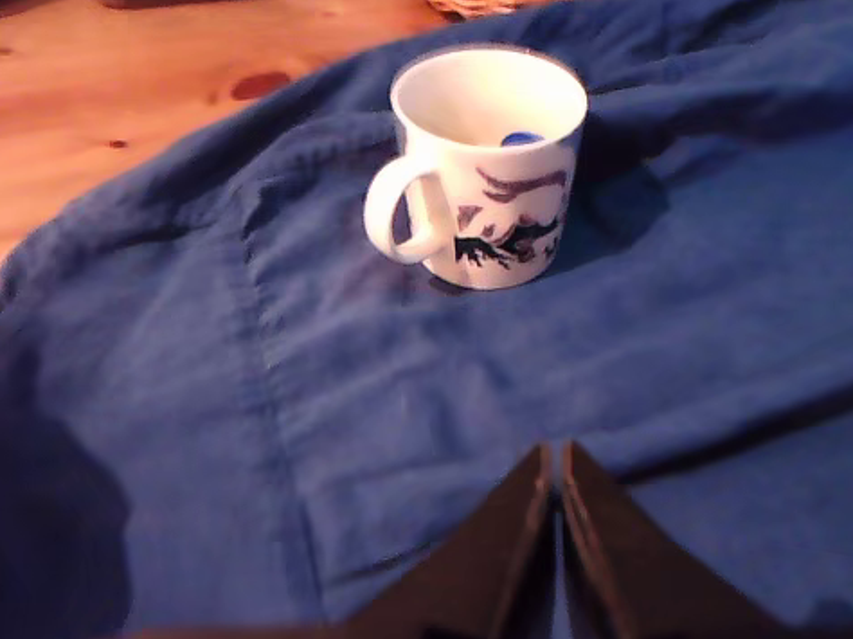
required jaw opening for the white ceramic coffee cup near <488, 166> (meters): 0.074
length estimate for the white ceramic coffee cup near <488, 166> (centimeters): 11.1
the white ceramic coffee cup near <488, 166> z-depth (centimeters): 32.0
